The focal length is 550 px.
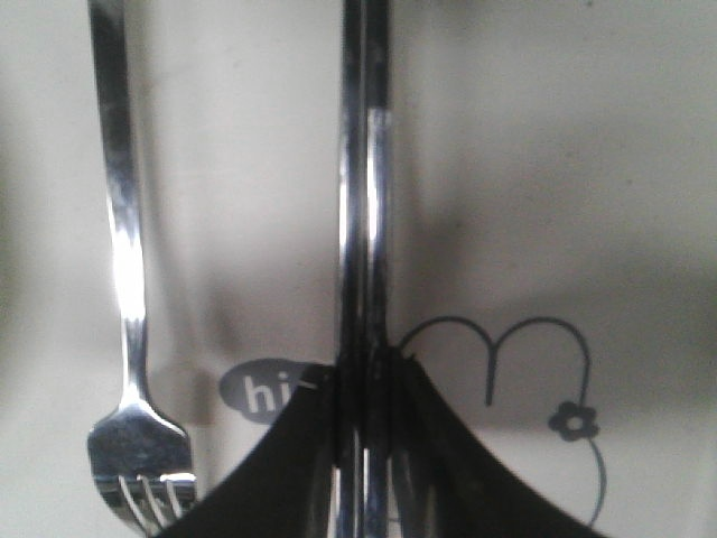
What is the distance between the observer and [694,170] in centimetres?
12.0

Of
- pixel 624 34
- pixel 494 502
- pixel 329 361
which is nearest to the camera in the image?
pixel 494 502

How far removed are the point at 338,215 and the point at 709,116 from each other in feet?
0.265

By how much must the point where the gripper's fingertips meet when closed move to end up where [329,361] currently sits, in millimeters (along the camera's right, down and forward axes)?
(-9, -6, 18)

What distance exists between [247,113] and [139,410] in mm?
71

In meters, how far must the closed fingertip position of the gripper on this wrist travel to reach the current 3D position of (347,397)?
0.008

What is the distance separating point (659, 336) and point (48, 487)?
15.7 cm

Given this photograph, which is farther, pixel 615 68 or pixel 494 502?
pixel 615 68

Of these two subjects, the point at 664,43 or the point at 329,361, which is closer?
the point at 664,43

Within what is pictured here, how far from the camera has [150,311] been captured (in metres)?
0.131

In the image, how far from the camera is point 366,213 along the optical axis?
0.121 metres

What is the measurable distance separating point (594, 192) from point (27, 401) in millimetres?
144

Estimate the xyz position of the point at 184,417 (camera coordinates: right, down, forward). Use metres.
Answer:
(-0.043, 0.040, 0.139)

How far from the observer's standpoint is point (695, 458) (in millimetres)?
138

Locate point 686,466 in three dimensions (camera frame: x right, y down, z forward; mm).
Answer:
(82, 52, 138)

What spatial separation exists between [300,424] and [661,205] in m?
0.091

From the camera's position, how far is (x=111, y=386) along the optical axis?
137 mm

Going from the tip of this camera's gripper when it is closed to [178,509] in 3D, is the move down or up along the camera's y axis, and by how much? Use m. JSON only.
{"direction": "down", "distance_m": 0.029}

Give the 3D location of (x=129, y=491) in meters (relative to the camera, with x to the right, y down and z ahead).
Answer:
(-0.053, 0.055, 0.130)

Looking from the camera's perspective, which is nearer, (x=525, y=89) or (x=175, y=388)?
(x=525, y=89)

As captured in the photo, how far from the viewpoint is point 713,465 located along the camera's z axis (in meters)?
0.137

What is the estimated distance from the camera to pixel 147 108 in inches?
4.68

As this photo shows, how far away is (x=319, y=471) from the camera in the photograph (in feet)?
0.271

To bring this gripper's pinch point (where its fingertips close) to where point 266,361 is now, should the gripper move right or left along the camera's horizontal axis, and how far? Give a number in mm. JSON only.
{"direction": "left", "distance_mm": 25}

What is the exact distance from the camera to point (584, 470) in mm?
140

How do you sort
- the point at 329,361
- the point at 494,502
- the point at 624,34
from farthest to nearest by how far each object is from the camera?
the point at 329,361 → the point at 624,34 → the point at 494,502
